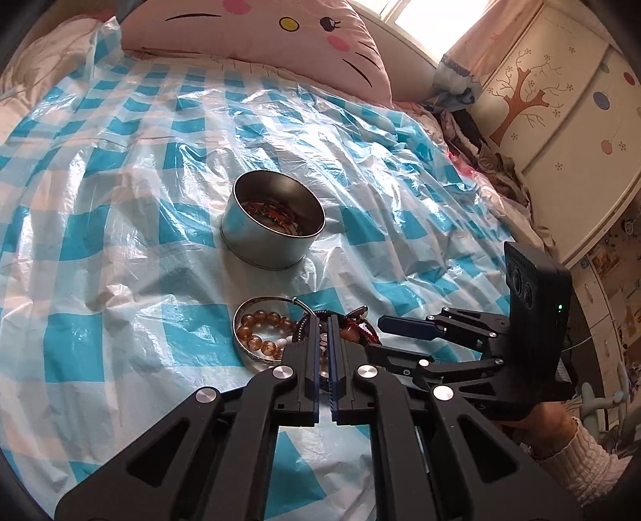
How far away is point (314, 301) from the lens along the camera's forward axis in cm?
23.2

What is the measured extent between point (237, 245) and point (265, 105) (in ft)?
1.446

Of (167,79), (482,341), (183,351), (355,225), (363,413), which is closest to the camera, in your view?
(363,413)

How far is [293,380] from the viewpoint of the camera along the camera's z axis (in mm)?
74

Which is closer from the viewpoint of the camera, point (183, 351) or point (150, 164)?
point (183, 351)

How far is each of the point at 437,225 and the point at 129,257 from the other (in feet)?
1.494

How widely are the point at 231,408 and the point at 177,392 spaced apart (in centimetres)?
7.6

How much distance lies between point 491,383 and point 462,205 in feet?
2.149

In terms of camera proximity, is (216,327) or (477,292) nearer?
(216,327)

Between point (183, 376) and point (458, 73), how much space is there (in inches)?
63.93

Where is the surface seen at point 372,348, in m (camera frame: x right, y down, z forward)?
(0.039, 0.064, 0.170)

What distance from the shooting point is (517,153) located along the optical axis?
1.087 meters

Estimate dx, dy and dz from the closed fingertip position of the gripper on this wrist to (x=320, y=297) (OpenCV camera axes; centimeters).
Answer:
(0.2, 0.1, 10.8)

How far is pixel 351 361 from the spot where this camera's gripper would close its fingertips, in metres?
0.045

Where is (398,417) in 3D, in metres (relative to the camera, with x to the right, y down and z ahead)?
(0.022, 0.042, 0.055)

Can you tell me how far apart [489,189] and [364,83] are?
0.643 meters

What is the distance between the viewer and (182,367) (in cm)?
12.3

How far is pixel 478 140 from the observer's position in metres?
1.066

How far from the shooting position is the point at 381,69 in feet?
2.573

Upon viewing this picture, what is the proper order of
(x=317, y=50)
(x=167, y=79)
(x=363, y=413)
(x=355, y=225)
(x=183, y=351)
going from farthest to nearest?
(x=317, y=50), (x=167, y=79), (x=355, y=225), (x=183, y=351), (x=363, y=413)

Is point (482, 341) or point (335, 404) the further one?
point (482, 341)

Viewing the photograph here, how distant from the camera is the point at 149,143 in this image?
0.237 meters

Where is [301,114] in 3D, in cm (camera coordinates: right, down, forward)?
(-4.0, -34.7, 50.9)

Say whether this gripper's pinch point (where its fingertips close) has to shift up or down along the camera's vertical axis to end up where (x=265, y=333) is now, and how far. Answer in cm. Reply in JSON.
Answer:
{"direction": "down", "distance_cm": 2.3}

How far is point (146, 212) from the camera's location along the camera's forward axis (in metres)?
0.185

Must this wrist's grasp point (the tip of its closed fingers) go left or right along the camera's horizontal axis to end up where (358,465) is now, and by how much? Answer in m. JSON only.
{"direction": "right", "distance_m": 0.027}

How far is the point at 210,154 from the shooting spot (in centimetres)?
27.7
